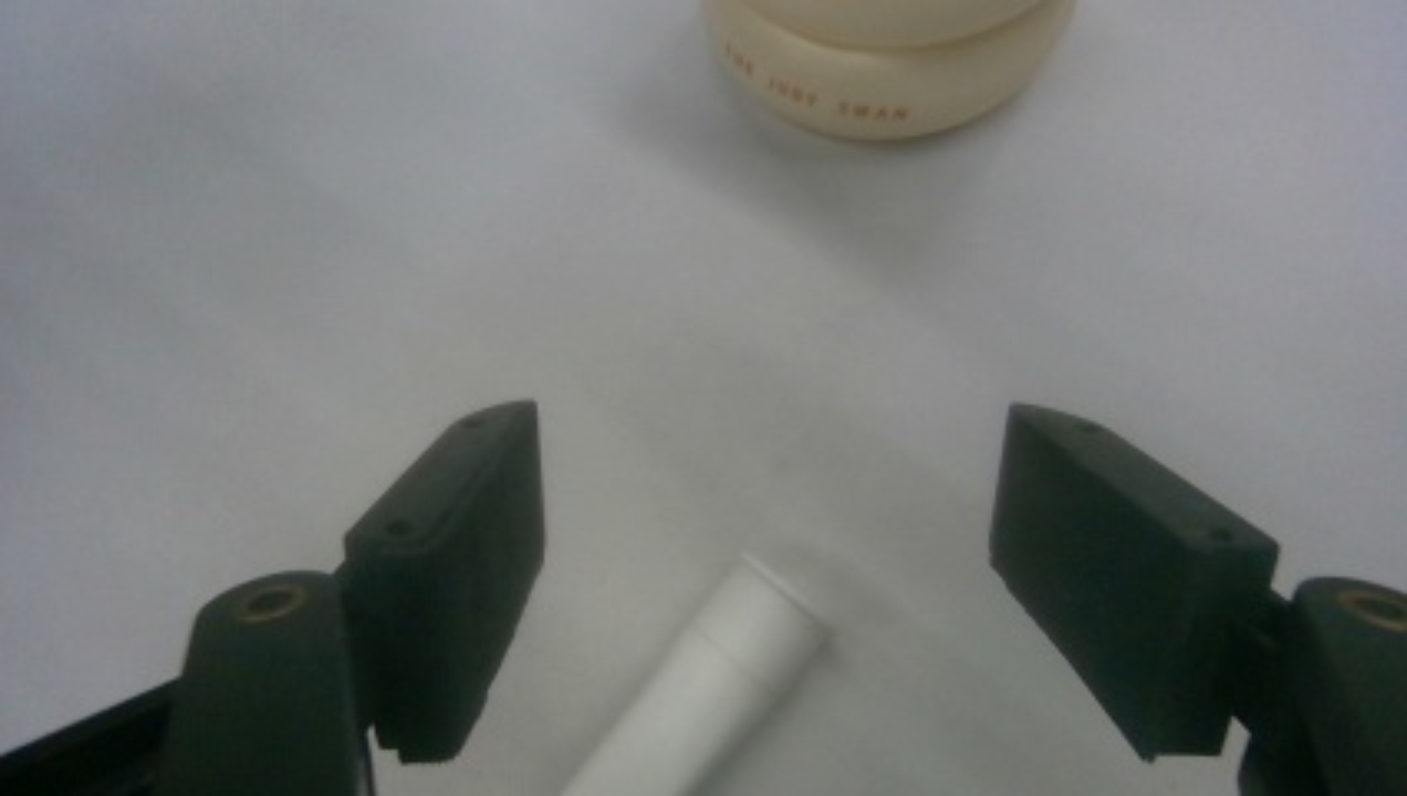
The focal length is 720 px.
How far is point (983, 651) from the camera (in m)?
0.159
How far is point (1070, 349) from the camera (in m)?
0.180
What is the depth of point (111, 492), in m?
0.193
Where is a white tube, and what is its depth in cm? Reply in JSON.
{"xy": [744, 648], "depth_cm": 14.2}
